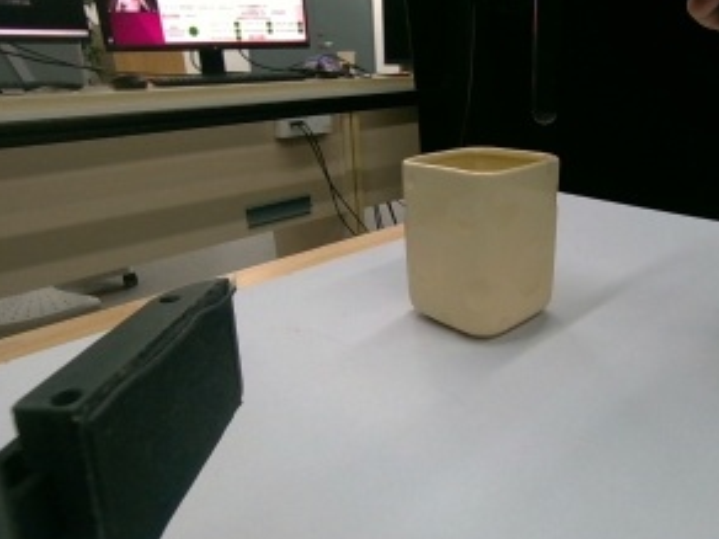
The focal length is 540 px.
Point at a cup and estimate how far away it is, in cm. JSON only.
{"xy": [481, 237], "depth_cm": 31.4}
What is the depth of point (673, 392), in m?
0.29
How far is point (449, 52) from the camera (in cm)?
143.0
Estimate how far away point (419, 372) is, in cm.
31.3
